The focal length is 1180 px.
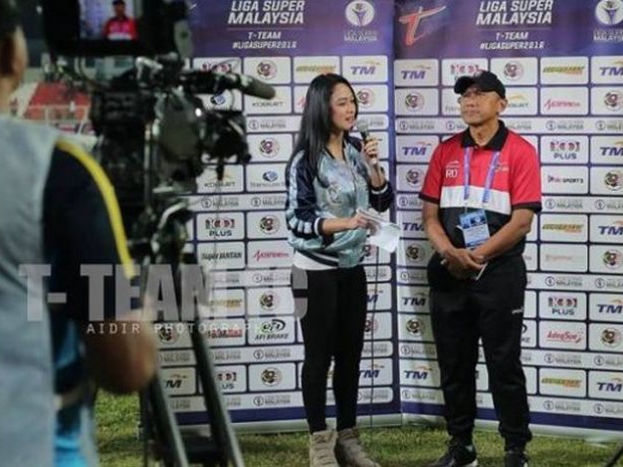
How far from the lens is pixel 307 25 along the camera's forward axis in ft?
17.2

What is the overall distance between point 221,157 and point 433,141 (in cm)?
298

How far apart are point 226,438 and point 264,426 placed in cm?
310

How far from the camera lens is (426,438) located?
555cm

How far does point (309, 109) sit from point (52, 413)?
331cm

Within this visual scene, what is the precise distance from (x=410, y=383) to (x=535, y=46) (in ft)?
5.47

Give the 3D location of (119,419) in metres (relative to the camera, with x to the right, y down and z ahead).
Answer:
(-0.97, 0.94, 5.95)

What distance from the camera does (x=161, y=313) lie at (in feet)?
9.15

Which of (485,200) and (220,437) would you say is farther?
(485,200)

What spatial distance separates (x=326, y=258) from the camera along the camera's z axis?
4801mm

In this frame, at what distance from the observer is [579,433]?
213 inches

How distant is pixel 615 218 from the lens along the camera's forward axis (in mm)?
5149

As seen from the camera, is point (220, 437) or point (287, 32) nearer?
point (220, 437)

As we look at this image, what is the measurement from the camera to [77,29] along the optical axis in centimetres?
221

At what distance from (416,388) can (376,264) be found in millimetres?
642

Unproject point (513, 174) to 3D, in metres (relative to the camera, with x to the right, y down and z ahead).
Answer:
(0.81, -0.24, 4.75)

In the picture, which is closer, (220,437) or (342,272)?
(220,437)

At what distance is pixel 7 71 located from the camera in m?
1.64

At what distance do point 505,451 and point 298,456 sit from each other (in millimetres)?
946

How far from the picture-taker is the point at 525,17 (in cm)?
520

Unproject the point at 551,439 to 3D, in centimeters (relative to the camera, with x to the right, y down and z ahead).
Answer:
(111, 95, 547)
